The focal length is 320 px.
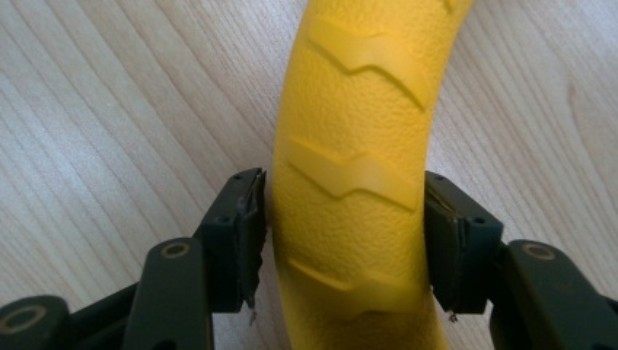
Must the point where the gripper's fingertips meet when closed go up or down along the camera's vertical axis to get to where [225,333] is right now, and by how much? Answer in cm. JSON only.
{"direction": "down", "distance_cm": 4.8}

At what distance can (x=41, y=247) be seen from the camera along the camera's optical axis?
0.108 metres

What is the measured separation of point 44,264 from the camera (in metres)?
0.108

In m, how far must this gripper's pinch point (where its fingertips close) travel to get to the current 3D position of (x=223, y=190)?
0.045

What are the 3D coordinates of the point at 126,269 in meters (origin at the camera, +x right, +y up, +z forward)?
(-0.063, -0.033, 0.108)

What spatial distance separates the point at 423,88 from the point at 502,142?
0.067m

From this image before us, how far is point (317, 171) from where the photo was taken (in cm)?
6.2

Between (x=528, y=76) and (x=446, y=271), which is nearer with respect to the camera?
(x=446, y=271)

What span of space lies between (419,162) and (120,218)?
99 millimetres

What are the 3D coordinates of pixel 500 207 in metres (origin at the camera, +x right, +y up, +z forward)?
(0.067, -0.012, 0.111)

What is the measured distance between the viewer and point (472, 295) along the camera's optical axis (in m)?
0.068

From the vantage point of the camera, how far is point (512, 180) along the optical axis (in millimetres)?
110

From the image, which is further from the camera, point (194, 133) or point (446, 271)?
point (194, 133)

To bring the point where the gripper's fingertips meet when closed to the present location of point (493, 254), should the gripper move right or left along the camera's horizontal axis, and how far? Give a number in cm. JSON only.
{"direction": "right", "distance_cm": 3.0}

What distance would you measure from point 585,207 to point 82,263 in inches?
6.95

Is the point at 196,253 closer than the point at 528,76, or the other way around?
the point at 196,253

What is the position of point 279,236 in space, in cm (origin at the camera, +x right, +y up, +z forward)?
(-0.7, -1.4, 7.1)

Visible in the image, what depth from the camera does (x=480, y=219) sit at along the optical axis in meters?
0.066

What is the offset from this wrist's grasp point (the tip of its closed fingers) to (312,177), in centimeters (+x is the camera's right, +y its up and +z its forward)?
(-0.8, 0.6, -5.0)

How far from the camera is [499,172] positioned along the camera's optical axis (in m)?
0.110

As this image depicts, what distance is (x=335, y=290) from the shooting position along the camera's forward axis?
6.2 centimetres

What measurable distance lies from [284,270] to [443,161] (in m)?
0.070

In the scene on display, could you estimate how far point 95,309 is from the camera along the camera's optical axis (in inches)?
2.38

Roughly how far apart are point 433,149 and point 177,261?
0.088m
